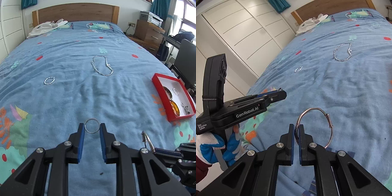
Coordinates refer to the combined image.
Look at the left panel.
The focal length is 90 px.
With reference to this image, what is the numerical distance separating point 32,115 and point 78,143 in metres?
0.201

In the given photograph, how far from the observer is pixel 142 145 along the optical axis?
0.184 metres

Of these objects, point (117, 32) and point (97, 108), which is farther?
point (117, 32)

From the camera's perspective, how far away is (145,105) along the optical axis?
255mm

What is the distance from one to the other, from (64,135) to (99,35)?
2.946 feet

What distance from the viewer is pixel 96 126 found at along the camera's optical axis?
208 millimetres

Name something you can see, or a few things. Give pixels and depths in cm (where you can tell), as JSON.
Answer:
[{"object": "bedspread", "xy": [66, 98], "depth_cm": 24.5}, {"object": "ring", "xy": [91, 126]}]

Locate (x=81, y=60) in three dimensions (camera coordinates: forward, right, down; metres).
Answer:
(0.367, -0.069, -0.158)

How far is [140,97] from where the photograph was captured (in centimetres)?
27.3

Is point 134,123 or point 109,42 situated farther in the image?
point 109,42

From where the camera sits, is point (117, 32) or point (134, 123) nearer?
point (134, 123)

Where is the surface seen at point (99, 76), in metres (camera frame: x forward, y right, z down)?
(0.308, 0.007, -0.073)

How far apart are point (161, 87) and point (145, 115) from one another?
15.0 centimetres

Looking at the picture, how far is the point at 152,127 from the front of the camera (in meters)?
0.213

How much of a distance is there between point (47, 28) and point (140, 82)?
134.4 centimetres

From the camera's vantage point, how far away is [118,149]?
0.224 feet

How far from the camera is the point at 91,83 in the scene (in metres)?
0.285

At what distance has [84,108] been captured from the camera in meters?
0.233
